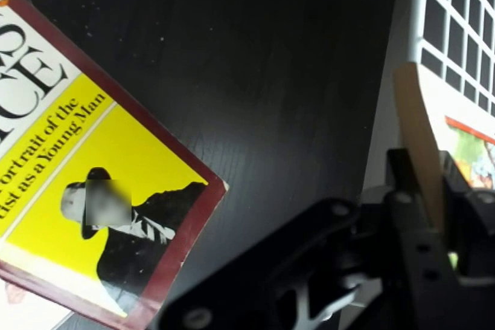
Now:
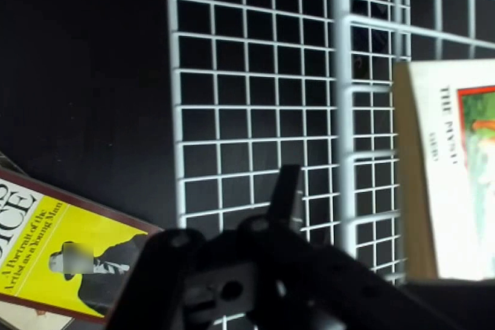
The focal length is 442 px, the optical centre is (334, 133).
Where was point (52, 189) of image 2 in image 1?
[94, 67]
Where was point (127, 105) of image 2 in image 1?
out of view
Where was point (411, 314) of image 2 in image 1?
on the gripper
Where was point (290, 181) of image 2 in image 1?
on the gripper
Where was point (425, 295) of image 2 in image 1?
on the gripper
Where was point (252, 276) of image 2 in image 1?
on the gripper
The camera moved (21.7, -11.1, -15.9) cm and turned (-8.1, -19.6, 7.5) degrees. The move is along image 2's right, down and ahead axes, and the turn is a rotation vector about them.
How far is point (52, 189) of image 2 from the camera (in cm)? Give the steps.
In image 1: (94, 67)
Lens distortion: small
With the camera's turn undone = (94, 67) rotated by (8.1, 19.6, -7.5) degrees = (252, 33)
Disparity in x = 252 - 52 = 200 px
Pixels from centre = 252 - 334 = -82 px
Depth = (focal length * move right - pixels from centre * move ahead) / disparity = (442 * 21.7 - (-82) * (-15.9)) / 200 = (9591.4 - 1303.8) / 200 = 8287.6 / 200 = 41.4 cm
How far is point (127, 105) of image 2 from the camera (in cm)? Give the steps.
In image 1: out of view, so can't triangulate
Estimated depth: about 48.2 cm
